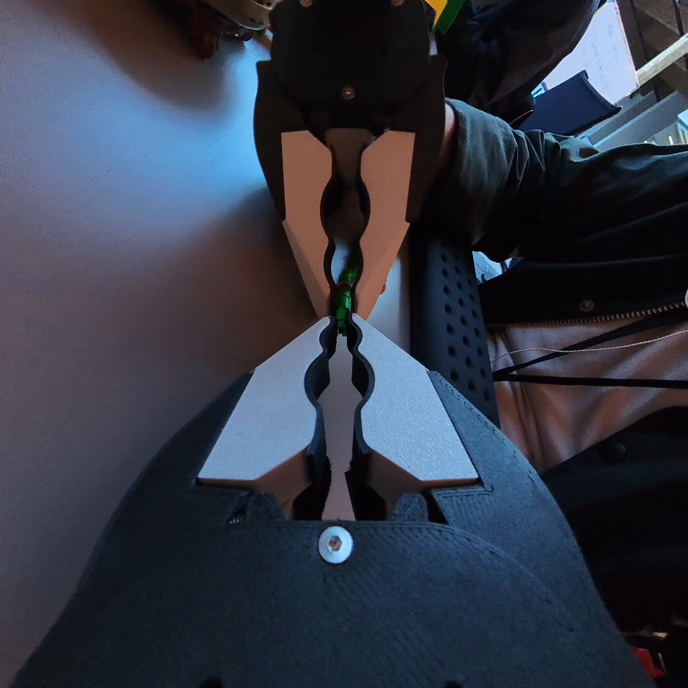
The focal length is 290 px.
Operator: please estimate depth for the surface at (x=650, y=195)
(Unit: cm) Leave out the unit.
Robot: 29.2
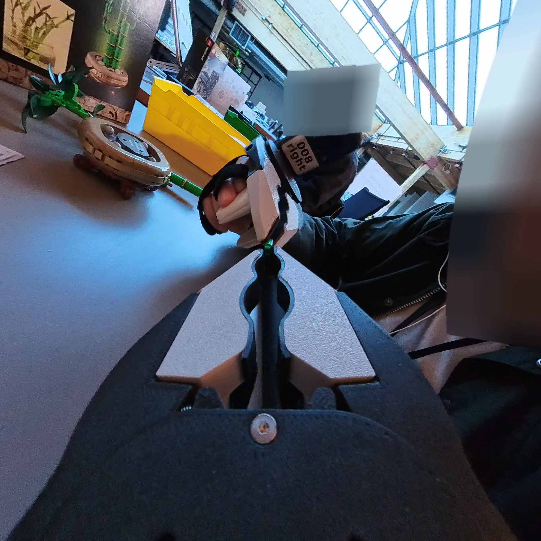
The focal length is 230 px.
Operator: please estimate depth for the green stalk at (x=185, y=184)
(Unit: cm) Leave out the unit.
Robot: 38.2
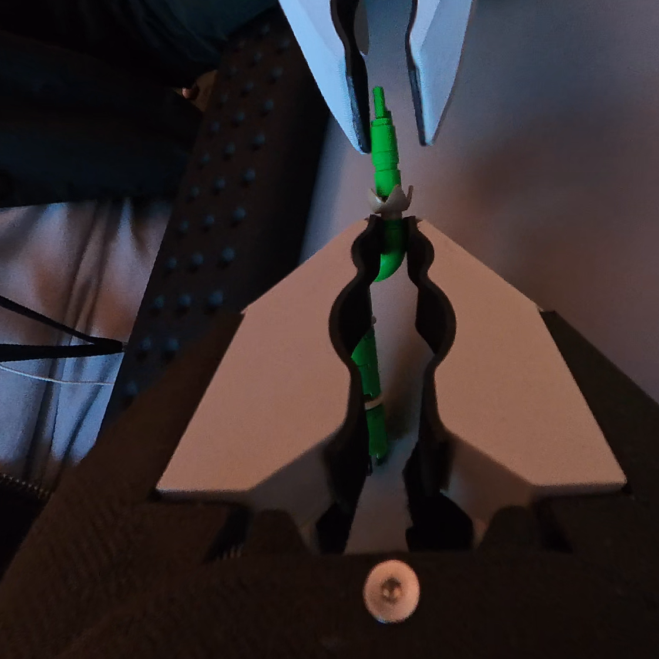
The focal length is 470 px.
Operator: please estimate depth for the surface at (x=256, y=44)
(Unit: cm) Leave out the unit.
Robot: 27.3
